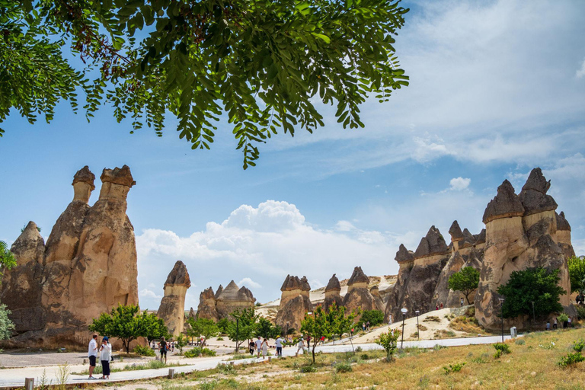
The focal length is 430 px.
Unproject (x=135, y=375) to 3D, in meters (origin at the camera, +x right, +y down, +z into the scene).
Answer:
(-5.27, 6.09, 14.34)

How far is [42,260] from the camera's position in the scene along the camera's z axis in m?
29.0

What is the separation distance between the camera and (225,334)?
51312 mm

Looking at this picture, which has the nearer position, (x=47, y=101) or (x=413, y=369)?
(x=47, y=101)

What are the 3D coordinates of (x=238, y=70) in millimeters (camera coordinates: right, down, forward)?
(-359, -822, 2811)

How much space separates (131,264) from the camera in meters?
30.5

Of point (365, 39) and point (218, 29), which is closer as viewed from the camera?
point (218, 29)

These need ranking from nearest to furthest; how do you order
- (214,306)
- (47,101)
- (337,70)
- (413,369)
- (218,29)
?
(218,29) → (337,70) → (47,101) → (413,369) → (214,306)

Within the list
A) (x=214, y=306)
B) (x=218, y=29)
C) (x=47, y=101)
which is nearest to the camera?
(x=218, y=29)

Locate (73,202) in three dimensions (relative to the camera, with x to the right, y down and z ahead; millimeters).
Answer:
(-15826, 523, 30781)

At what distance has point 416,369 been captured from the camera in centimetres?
1525

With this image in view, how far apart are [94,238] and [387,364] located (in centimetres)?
2155

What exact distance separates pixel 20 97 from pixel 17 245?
2864cm

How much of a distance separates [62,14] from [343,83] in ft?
9.93

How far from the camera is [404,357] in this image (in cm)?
1878

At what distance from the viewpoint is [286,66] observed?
2697mm

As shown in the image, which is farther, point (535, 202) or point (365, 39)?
point (535, 202)

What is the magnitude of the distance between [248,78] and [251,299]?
2488 inches

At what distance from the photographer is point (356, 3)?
3.08 meters

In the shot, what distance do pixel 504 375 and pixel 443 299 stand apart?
34.4 meters

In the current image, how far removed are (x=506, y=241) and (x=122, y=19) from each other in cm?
3587

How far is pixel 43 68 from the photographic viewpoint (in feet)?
16.6

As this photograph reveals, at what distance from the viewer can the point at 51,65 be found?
16.6 ft
